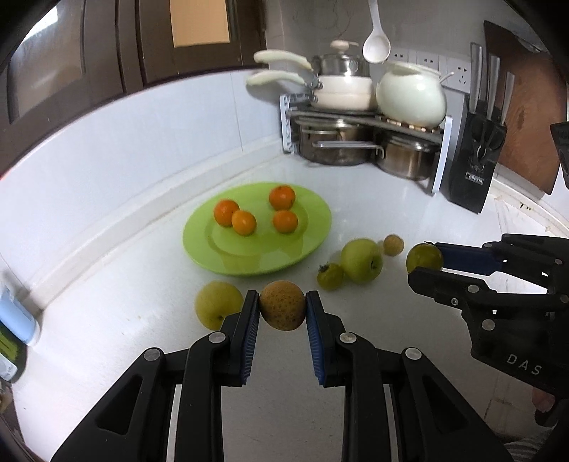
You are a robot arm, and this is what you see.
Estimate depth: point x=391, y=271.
approx. 24.4 cm
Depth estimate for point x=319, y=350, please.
approx. 7.7 cm
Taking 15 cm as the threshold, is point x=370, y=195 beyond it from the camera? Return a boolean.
true
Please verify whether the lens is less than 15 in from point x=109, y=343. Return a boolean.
true
